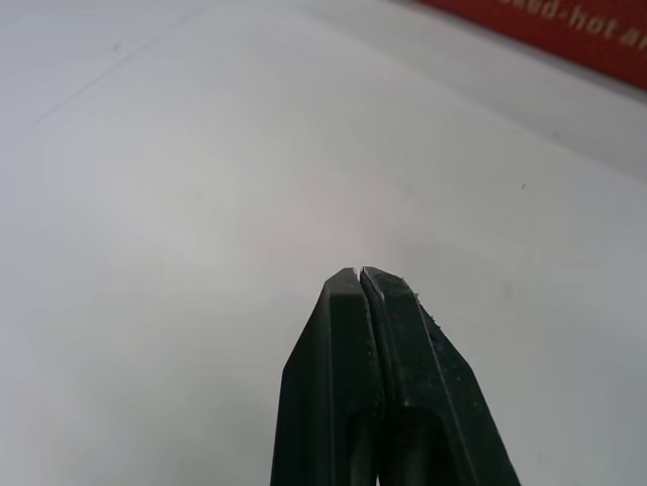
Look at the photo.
[INFO] viewer distance to the spot at <467, 388>: 0.062 m
[INFO] the spot at <179, 18> distance from viewpoint: 0.228 m
[INFO] more remote of the spot at <402, 338> and the spot at <497, 284>: The spot at <497, 284>
[INFO] range to the spot at <342, 277>: 0.085 m
[INFO] d(the spot at <179, 18>, the spot at <342, 277>): 0.217 m
[INFO] farther of the spot at <606, 31> and the spot at <324, 321>: The spot at <606, 31>
